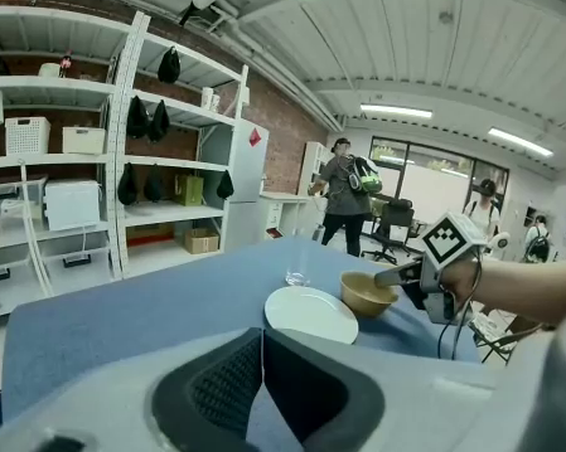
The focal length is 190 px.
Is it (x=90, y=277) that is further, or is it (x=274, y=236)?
(x=274, y=236)

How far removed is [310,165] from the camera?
4.084m

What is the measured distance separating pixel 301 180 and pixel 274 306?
4124 millimetres

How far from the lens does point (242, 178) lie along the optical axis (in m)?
1.918

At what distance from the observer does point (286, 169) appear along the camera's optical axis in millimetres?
3693

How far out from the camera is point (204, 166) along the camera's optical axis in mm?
1462

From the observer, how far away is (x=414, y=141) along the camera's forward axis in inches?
158.08

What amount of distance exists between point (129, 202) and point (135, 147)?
79.3 cm

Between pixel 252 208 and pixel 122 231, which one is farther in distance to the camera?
pixel 252 208

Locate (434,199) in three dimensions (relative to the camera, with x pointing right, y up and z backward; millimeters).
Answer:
(3596, 660, -3977)

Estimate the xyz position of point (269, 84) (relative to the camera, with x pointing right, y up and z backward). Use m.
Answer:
(-0.170, 2.241, -2.656)

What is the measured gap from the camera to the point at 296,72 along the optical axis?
2860 millimetres

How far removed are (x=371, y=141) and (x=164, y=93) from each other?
4631mm

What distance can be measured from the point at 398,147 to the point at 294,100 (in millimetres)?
2827

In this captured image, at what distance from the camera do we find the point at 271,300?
29.7 cm

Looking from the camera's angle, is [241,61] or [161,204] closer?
[161,204]

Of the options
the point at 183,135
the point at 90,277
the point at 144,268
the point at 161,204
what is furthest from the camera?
the point at 183,135

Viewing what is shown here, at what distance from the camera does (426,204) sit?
160.50 inches

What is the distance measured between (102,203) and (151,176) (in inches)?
15.46

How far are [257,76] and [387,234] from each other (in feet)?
10.373

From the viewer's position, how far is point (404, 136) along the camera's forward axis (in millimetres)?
4123

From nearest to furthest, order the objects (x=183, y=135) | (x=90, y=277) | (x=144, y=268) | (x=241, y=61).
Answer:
(x=90, y=277)
(x=144, y=268)
(x=183, y=135)
(x=241, y=61)

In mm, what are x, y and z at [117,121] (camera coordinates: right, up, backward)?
(-952, 645, -812)
